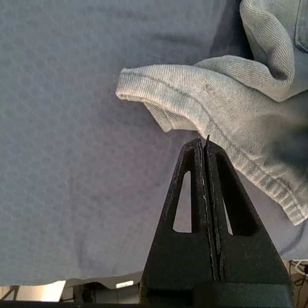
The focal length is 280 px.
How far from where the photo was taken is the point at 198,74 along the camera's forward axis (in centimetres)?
18.0

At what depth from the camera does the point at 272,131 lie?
24.5cm

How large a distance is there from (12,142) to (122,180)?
8.4cm

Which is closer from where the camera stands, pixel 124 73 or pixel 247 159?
pixel 124 73

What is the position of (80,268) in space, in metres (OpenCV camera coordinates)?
(-0.066, 0.104, 0.257)

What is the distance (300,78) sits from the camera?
0.218 meters

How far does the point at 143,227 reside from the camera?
0.257m

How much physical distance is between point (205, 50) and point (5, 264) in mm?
235

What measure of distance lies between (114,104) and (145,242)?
0.134 meters

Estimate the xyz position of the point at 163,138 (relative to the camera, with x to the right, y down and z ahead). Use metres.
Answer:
(0.009, -0.013, 0.236)

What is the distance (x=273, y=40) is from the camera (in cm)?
19.4

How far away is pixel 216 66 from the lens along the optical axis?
197 millimetres

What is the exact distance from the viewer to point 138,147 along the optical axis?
0.753 ft

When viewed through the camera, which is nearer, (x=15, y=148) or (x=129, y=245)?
(x=15, y=148)

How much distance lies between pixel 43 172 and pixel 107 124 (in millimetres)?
57

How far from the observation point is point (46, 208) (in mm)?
215

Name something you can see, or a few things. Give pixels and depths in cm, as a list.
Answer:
- bed [10,150]: 19.4 cm
- pale denim garment [228,111]: 20.3 cm
